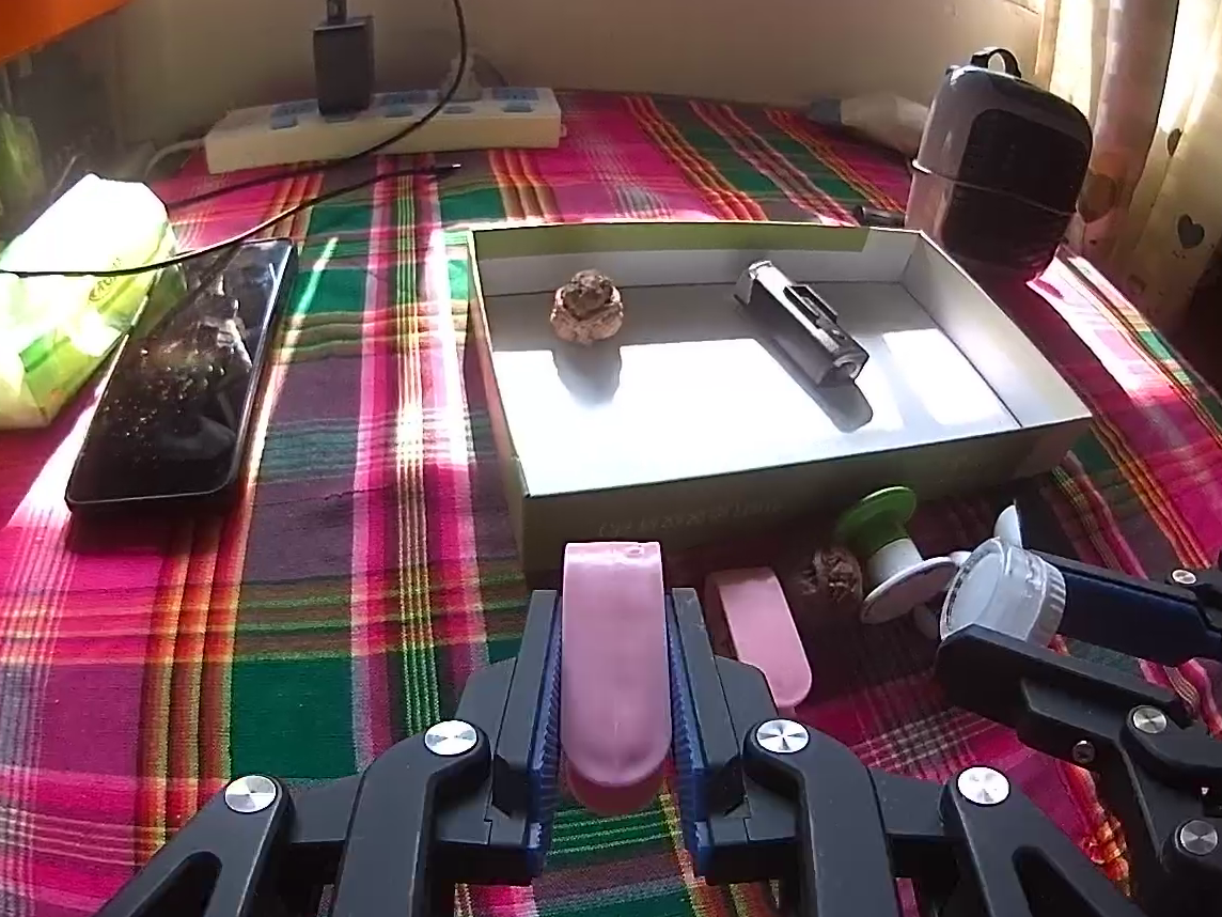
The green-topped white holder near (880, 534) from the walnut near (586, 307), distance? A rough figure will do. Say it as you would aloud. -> fourteen centimetres
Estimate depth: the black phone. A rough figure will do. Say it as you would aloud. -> twenty-two centimetres
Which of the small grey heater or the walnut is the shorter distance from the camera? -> the walnut
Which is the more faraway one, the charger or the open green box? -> the charger
